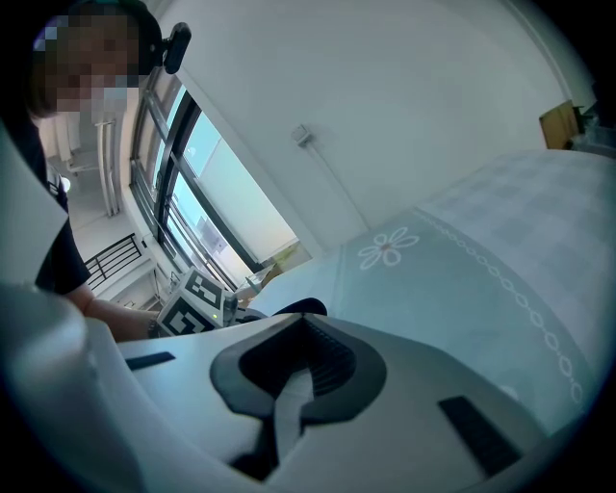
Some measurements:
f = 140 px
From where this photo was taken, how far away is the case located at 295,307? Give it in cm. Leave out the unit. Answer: 26.6
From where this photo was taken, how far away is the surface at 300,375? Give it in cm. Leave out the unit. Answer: 16.9
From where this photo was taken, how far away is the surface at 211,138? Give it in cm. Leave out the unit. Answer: 107.2
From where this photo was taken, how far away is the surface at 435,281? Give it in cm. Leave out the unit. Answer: 16.2
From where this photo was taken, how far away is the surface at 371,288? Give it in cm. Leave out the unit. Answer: 24.7
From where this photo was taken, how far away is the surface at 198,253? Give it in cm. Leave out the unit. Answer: 191.6
